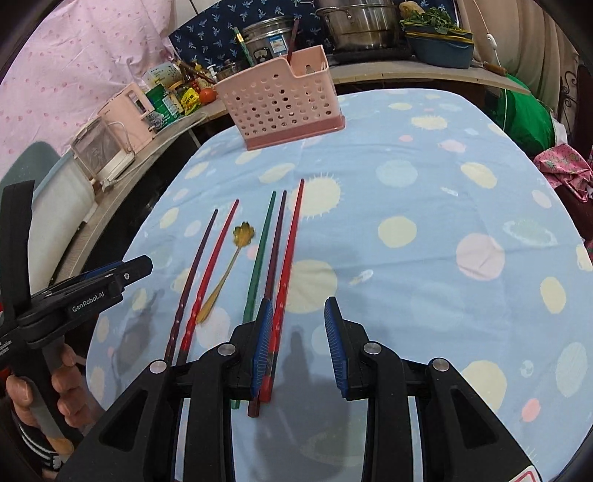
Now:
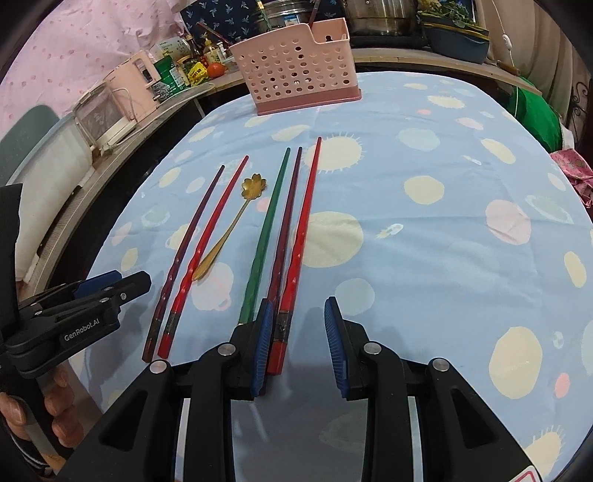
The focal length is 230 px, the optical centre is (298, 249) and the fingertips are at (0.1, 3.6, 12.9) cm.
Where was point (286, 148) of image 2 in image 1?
[272, 191]
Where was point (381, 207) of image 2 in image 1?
[355, 254]
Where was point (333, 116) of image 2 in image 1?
[316, 152]
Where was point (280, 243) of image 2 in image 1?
[267, 290]
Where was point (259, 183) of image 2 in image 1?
[248, 231]
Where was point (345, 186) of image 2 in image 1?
[324, 232]
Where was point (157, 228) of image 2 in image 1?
[162, 271]
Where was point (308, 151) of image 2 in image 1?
[291, 194]
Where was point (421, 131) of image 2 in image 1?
[400, 164]
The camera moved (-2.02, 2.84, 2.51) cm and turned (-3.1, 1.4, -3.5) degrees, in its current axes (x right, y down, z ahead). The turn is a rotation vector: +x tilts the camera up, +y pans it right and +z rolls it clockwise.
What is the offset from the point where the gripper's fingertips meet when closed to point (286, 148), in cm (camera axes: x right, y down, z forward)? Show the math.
Match in image 1: (272, 191)
Lens distortion: too large to triangulate
Depth by eye ≈ 25.2 cm
Right of the camera ≈ -1.4 cm
Down from the camera ≈ -11.9 cm
Offset = (right, down, depth) − fingertips = (-1.4, -11.9, 25.2) − (0.1, 3.6, 12.9) = (-1.5, -15.5, 12.3) cm
Between the fingers? no
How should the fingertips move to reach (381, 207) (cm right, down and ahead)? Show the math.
Match in image 1: (355, 254)
Lens distortion: small
Without the rotation = (355, 254) rotated by (3.1, -1.4, 3.5) degrees = (349, 245)
Disparity in y = 245 − 207 = 38 px
Pixels from centre = 245 − 249 = -4 px
Depth = (focal length × move down − pixels from centre × move ahead) / disparity = (230 × 2.84 − (-4) × 2.51) / 38 = (653.2 − (-10.04)) / 38 = 663.24 / 38 = 17.5 cm
Right of the camera ≈ 6.7 cm
Down from the camera ≈ -3.3 cm
Offset = (right, down, depth) − fingertips = (6.7, -3.3, 17.5) − (0.1, 3.6, 12.9) = (6.6, -6.9, 4.6) cm
Between the fingers? no
